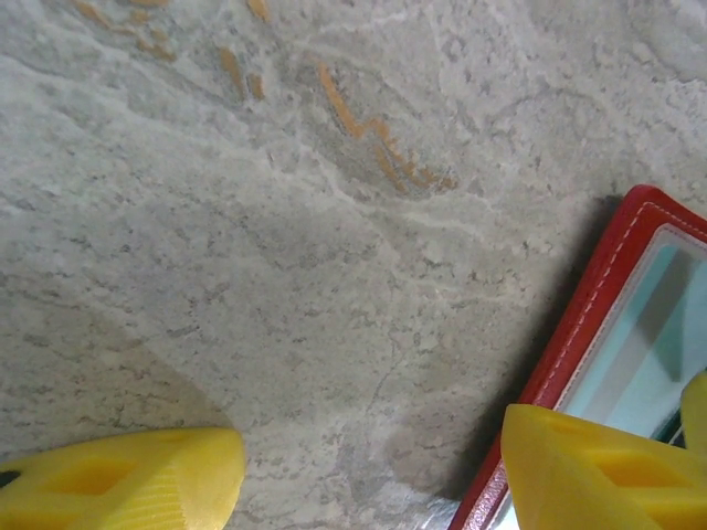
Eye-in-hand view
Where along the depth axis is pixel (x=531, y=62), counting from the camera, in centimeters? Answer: 7.9 cm
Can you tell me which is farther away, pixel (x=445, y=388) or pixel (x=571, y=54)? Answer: pixel (x=445, y=388)
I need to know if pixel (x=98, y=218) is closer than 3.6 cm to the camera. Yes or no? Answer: no
